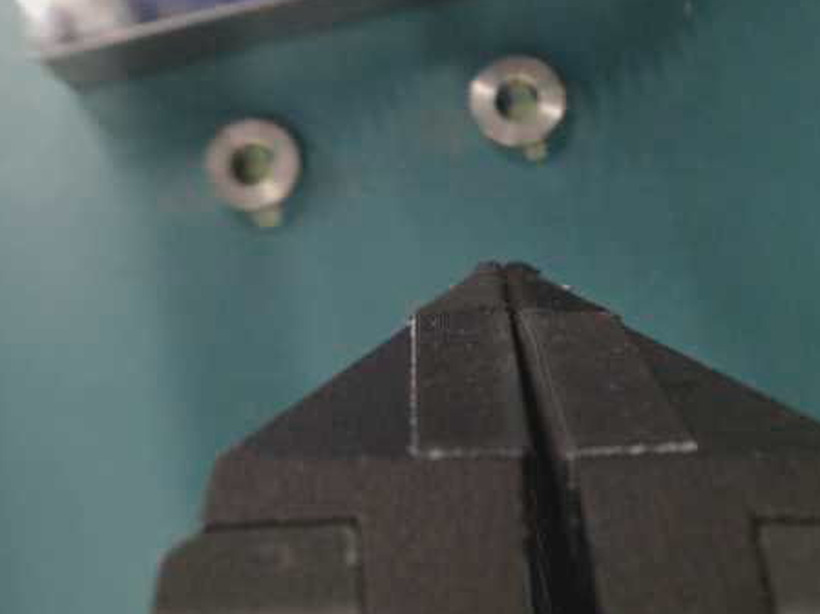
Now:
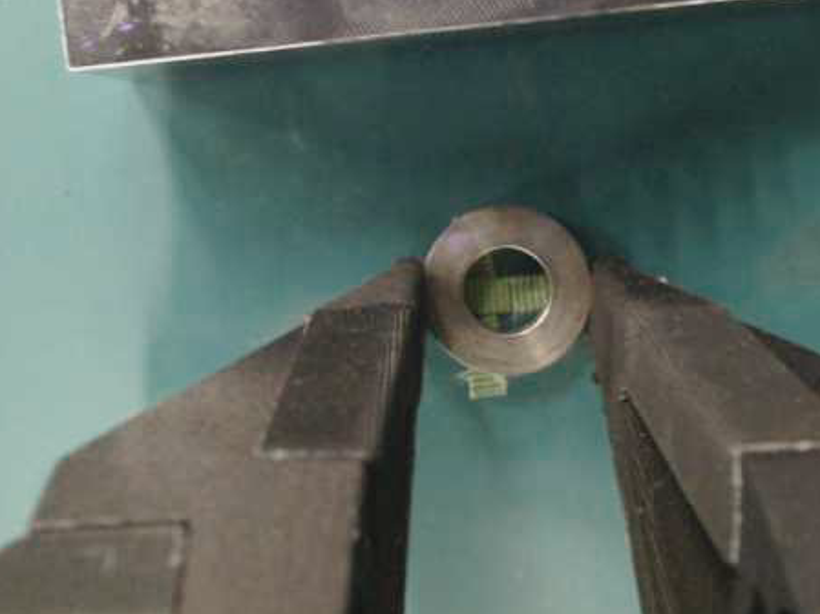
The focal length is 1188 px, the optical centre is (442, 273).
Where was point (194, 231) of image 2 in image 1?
[105, 164]
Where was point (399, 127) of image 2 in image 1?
[208, 95]
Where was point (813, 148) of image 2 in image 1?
[422, 74]
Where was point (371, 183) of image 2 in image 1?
[196, 126]
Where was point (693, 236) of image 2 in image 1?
[367, 128]
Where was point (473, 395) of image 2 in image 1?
[262, 229]
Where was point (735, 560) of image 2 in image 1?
on the gripper
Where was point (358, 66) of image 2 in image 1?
[185, 69]
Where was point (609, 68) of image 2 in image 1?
[312, 51]
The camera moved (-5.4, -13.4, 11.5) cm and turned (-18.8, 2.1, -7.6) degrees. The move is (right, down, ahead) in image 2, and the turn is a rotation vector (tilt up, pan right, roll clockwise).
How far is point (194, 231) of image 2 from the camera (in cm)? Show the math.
In image 1: (105, 164)
Lens distortion: small
Without the rotation = (105, 164) rotated by (18.8, -2.1, 7.6) degrees = (69, -314)
Shift in y = -314 - 231 = -545 px
Pixels from centre = -314 - 273 = -587 px
Depth = (focal length * move down - pixels from centre * move ahead) / shift = (1188 * (-13.4) - (-587) * 11.5) / (-545) = (-15919.2 - (-6750.5)) / (-545) = -9168.7 / (-545) = 16.8 cm
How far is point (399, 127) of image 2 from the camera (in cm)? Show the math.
In image 1: (208, 95)
Lens distortion: small
Without the rotation = (208, 95) rotated by (18.8, -2.1, 7.6) degrees = (189, -381)
Shift in y = -381 - 127 = -508 px
Pixels from centre = -381 - 273 = -654 px
Depth = (focal length * move down - pixels from centre * move ahead) / shift = (1188 * (-13.4) - (-654) * 11.5) / (-508) = (-15919.2 - (-7521)) / (-508) = -8398.2 / (-508) = 16.5 cm
